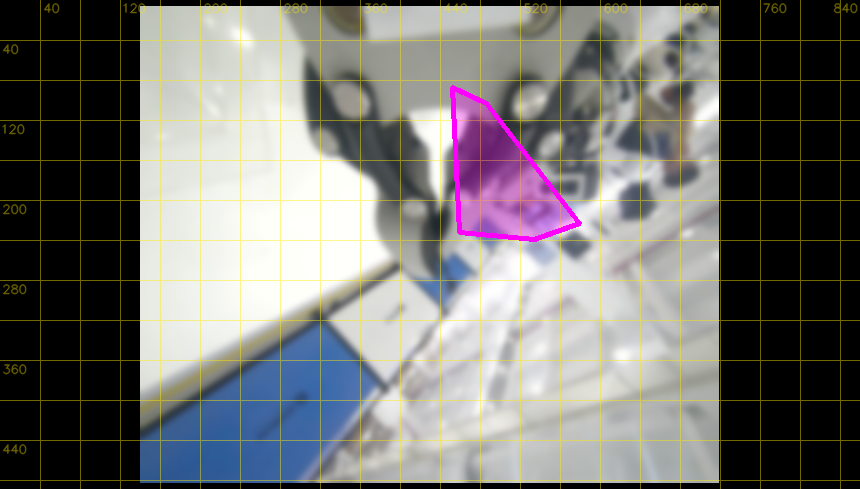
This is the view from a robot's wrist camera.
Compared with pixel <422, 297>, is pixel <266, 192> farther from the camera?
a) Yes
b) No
b)
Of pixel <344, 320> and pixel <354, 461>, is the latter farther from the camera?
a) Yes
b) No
a)
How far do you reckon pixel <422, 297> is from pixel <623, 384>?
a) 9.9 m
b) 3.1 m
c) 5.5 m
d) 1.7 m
c)
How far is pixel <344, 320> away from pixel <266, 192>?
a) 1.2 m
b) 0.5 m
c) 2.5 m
c)
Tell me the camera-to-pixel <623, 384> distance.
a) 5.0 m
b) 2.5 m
a)
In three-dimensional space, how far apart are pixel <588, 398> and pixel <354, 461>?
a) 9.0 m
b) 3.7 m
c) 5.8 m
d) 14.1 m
a)
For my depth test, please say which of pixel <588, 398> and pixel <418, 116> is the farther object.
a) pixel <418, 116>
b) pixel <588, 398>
b)
